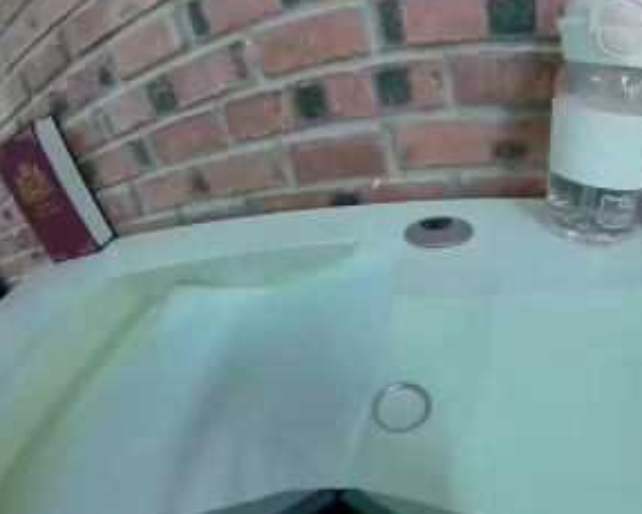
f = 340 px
[request] Which has the larger distance to the camera, point [54, 262] or point [542, 383]?
[reply] The farther one is point [54, 262].
[request] Distance from camera to point [544, 282]: does it exceed 20 inches? Reply YES or NO.
[reply] NO
[request] Which of point [193, 108] or point [406, 419] is the shorter distance from the camera?
[reply] That would be point [406, 419].
